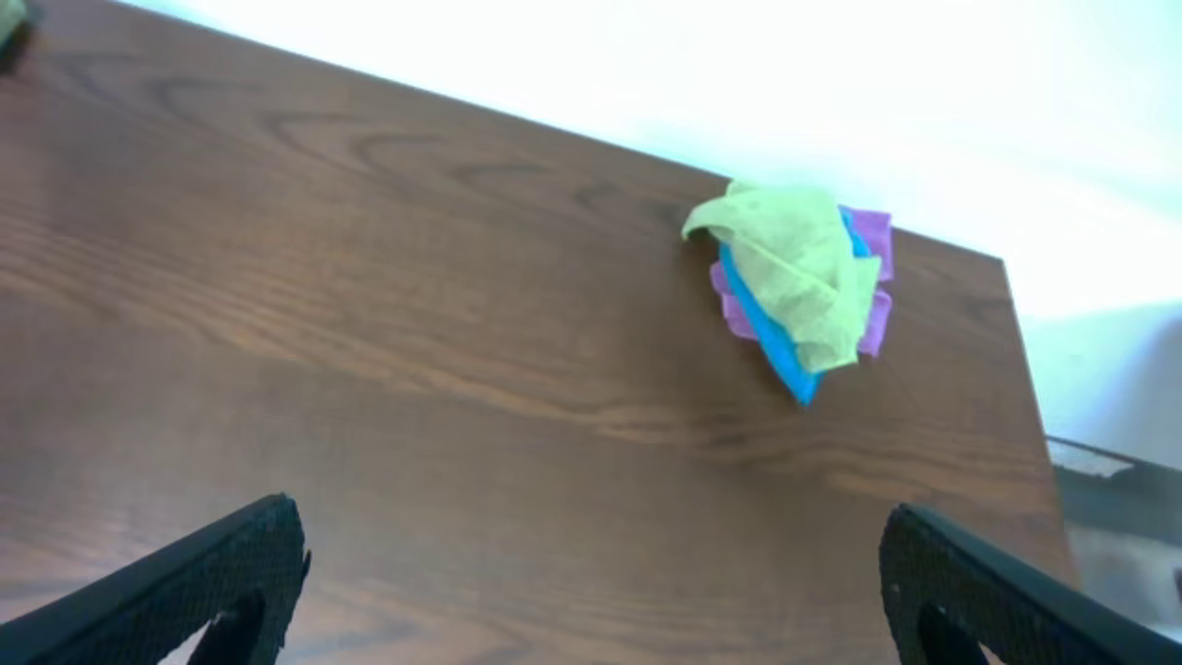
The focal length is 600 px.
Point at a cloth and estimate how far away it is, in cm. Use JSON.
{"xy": [778, 222], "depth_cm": 62.1}
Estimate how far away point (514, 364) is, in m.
0.552
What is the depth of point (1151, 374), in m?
0.975
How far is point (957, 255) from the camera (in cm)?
75.4
